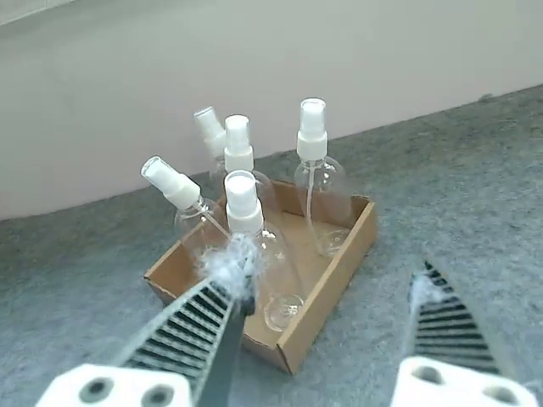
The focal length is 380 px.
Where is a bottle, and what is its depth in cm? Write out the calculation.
Location: (325, 192)
Edges: (295, 184), (344, 170)
Apparent size = √((344 - 295)² + (184 - 170)²) = 51 px
Actual size ≈ 4.1 cm
Depth = focal length · actual size / apparent size = 380 · 4.1 / 51 = 30.5 cm
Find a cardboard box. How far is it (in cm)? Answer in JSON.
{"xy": [327, 275], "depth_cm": 28.0}
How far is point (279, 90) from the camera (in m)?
0.46
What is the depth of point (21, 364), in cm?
35.0
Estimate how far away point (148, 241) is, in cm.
44.0
